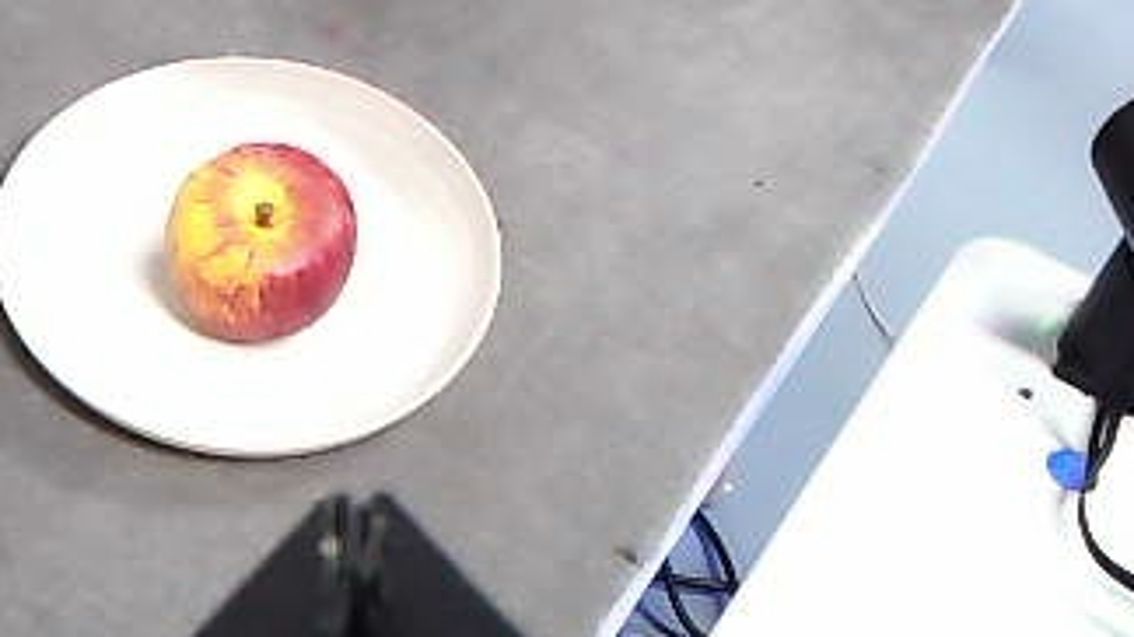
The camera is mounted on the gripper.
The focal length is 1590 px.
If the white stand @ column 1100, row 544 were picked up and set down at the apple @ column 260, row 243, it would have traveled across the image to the left.
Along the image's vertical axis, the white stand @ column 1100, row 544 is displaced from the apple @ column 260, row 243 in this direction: down.
